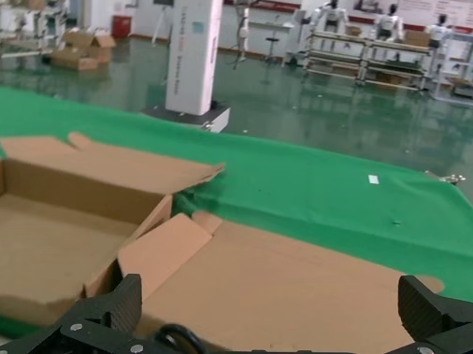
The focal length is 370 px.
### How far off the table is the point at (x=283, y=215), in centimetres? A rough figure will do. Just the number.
0

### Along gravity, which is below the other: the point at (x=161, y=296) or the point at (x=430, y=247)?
point at (x=430, y=247)

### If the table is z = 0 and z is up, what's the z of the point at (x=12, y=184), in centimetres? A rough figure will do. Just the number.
2

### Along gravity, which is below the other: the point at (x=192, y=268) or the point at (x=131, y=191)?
point at (x=192, y=268)

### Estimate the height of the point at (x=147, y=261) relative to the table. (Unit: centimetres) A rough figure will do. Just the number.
4

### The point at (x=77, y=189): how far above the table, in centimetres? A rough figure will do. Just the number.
3

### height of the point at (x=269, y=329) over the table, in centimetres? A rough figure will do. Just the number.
2

